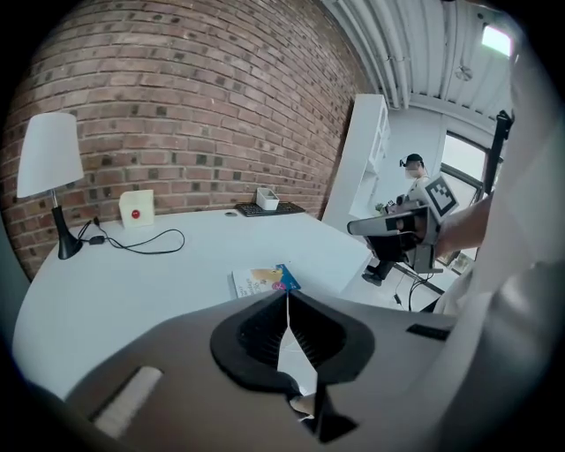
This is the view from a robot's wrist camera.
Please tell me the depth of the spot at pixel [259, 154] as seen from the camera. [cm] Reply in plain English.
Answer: Relative to the camera, the spot at pixel [259, 154] sits at a depth of 66.4 cm.
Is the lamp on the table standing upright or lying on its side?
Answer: The lamp is standing upright.
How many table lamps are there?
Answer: There is one table lamp.
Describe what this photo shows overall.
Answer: The photo shows an indoor room with a large white table in front of a brick wall, seen past a dark gripper at the bottom. Several items are spread over the table, including a lamp and something flat with a colourful picture on it. On the right, someone's arm is next to a handheld device with a black and white marker, and a person in a dark cap is in the background.
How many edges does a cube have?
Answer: A cube has twelve edges.
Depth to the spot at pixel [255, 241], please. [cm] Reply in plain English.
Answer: The depth of the spot at pixel [255, 241] is 44.4 cm.
